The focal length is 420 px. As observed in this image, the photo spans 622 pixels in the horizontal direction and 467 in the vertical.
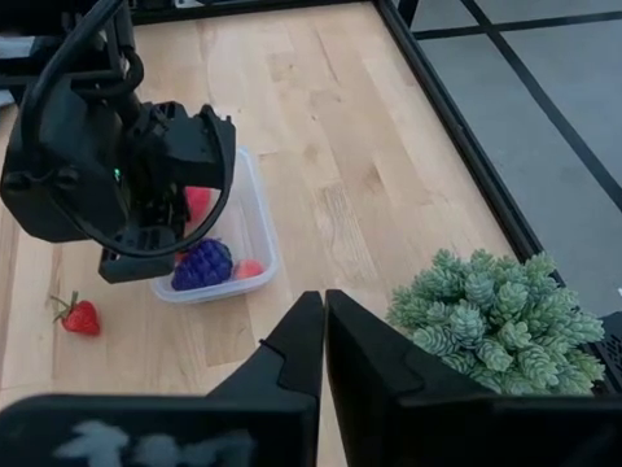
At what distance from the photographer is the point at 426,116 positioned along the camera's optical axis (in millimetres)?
585

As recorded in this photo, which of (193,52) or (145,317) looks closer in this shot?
(145,317)

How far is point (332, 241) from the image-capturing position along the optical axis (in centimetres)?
46.9

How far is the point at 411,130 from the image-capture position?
568mm

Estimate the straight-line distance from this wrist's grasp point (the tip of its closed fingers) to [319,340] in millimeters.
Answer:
34

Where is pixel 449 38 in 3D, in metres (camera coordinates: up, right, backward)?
(0.972, 0.683, -2.141)

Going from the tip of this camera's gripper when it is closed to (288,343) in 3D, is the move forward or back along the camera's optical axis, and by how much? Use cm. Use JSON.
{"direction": "back", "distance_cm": 3.6}

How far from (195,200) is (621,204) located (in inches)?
69.67

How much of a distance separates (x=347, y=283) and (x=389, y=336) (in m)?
0.369

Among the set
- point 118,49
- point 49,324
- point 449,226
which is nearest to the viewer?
point 118,49

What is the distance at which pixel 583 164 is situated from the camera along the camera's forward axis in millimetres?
1748

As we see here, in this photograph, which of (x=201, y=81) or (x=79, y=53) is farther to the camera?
(x=201, y=81)

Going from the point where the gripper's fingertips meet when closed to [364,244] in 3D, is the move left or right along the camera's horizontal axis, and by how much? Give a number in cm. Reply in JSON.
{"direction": "right", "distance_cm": 5.6}

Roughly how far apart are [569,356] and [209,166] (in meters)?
0.290

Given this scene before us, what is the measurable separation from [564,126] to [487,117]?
0.323 meters

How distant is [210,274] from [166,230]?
0.108 m

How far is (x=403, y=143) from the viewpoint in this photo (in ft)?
1.822

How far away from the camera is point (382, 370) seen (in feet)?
0.213

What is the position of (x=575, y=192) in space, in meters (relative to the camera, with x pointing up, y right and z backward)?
(0.155, 1.003, -1.664)

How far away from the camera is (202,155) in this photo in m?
0.310

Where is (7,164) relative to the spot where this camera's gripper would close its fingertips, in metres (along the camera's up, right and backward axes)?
(0.053, -0.149, -0.081)

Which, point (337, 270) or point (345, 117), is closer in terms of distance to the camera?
point (337, 270)

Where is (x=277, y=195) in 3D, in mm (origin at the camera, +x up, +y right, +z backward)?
(45, -40, -497)

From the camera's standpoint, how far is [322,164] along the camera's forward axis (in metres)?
0.526

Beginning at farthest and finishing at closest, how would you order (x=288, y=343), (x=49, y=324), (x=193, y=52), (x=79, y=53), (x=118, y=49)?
(x=193, y=52), (x=49, y=324), (x=118, y=49), (x=79, y=53), (x=288, y=343)

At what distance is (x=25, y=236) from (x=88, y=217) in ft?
0.951

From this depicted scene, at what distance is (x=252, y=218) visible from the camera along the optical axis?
0.473m
